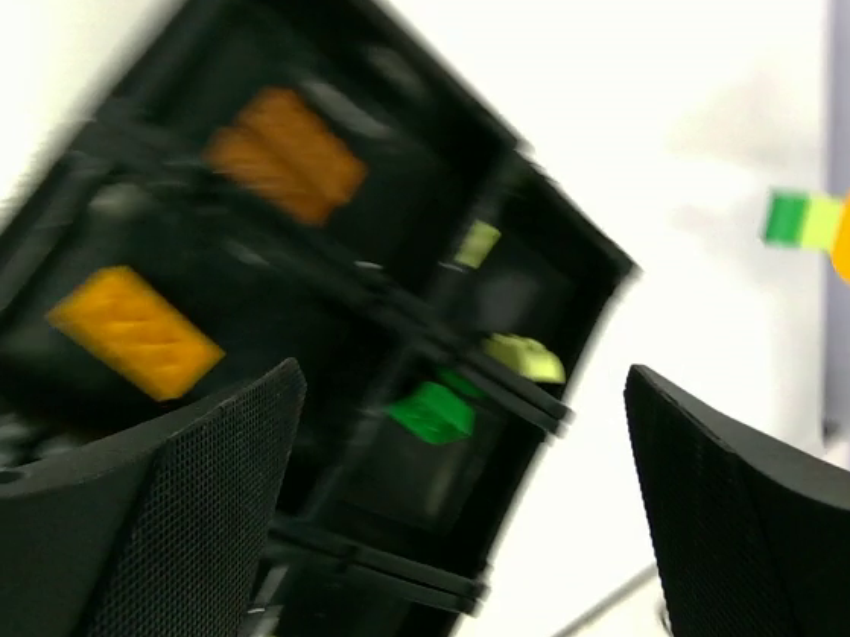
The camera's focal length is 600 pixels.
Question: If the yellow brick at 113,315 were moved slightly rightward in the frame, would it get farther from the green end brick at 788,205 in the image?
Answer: no

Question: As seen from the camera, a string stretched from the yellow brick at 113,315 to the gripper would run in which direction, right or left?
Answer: right

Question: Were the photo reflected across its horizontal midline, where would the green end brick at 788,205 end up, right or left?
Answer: right

